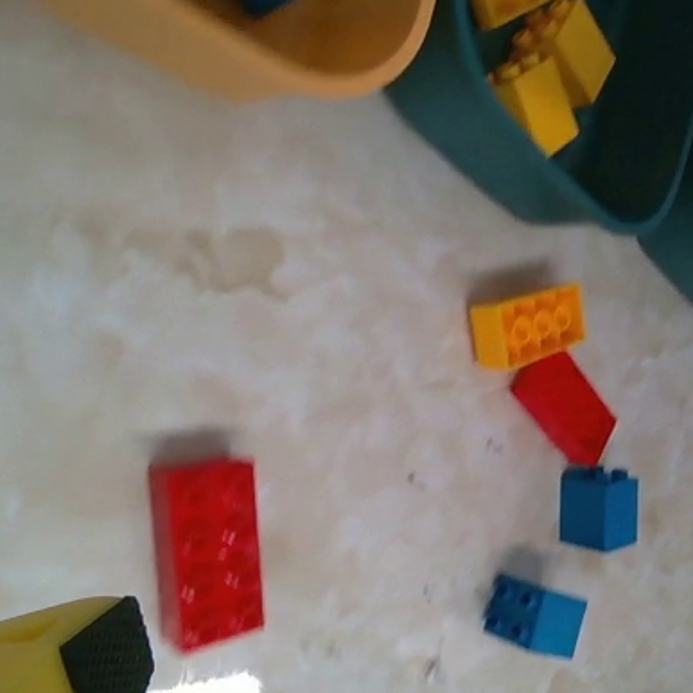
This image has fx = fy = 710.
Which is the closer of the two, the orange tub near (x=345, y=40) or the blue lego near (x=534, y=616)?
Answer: The orange tub
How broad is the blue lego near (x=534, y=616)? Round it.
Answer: Approximately 3 cm
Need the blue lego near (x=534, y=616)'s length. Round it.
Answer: Approximately 5 cm
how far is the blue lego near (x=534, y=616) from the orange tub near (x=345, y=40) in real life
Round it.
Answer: Approximately 27 cm
